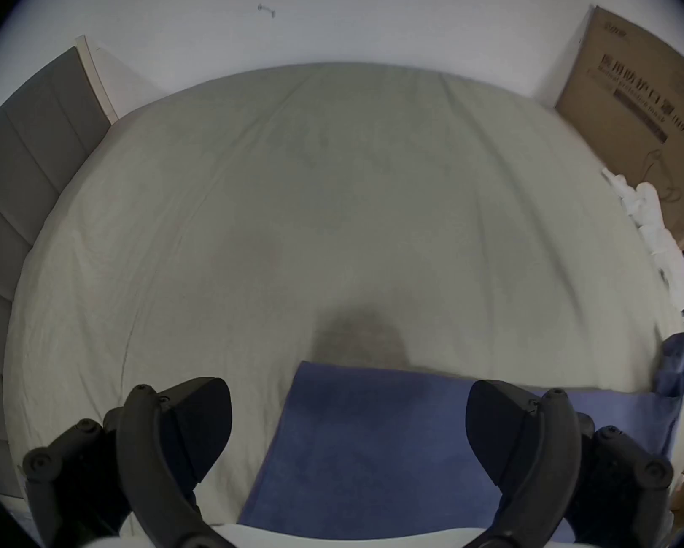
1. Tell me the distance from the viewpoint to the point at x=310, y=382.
It's about 13 centimetres away.
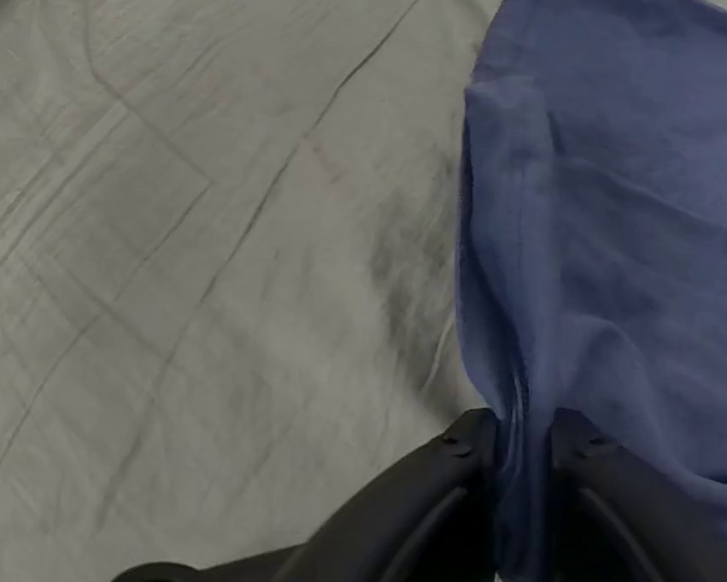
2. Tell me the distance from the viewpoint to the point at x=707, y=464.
It's about 14 centimetres away.
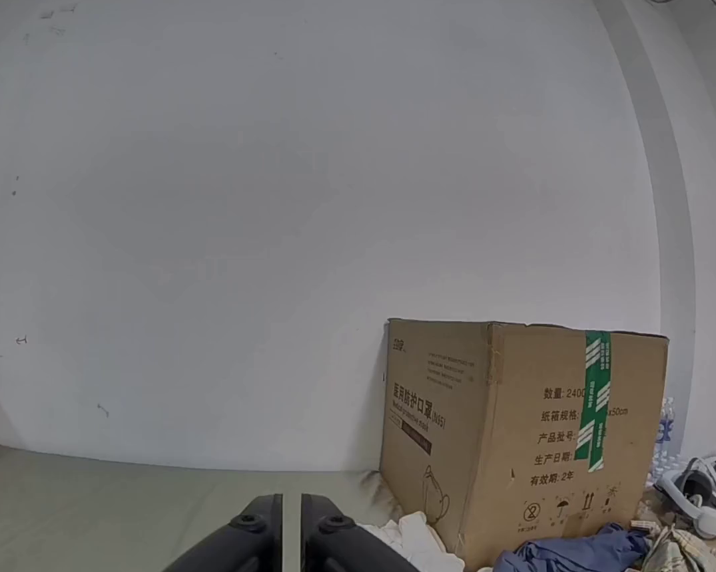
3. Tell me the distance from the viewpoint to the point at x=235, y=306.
It's about 112 centimetres away.
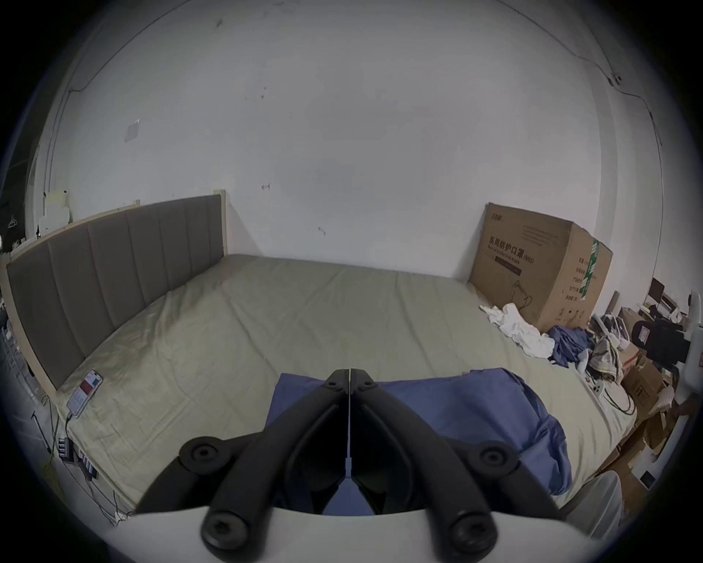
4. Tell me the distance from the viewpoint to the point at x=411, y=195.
It's about 101 centimetres away.
